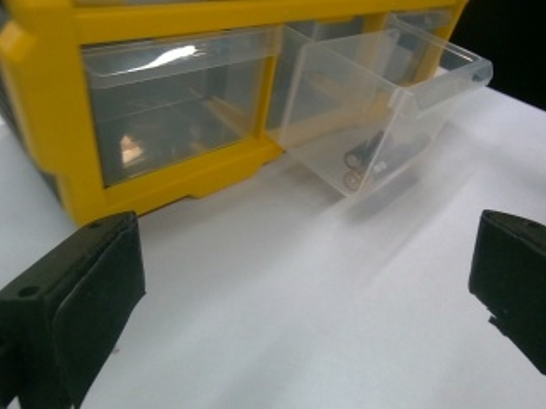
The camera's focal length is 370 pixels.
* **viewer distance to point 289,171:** 29.3 cm
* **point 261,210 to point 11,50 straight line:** 16.2 cm
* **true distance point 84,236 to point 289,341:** 13.5 cm
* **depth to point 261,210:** 25.5 cm
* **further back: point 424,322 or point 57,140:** point 424,322
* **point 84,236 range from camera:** 8.0 cm
